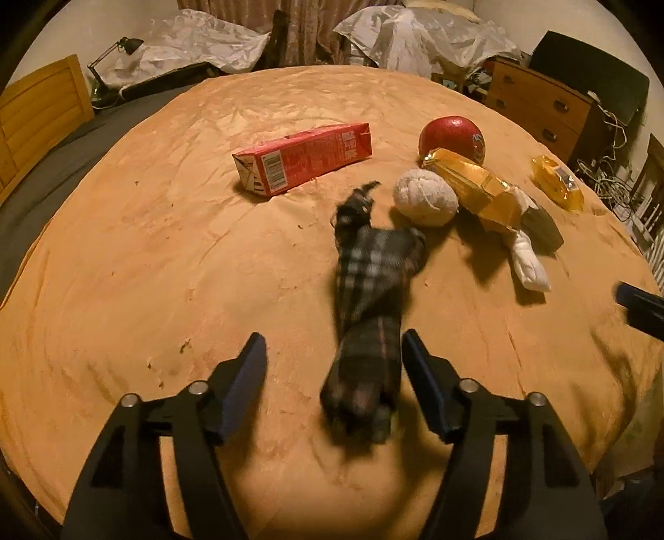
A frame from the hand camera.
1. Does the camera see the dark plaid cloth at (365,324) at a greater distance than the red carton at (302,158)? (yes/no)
No.
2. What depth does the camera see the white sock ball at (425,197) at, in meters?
The white sock ball at (425,197) lies at roughly 0.156 meters from the camera.
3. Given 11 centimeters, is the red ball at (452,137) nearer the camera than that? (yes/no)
No.
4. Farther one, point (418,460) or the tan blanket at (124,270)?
Of point (418,460) and the tan blanket at (124,270), the more remote from the camera is the tan blanket at (124,270).
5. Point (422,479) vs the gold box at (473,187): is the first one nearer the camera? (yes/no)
Yes.
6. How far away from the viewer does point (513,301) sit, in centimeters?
Along the camera's viewing axis, point (513,301) is 15.3 centimeters out.
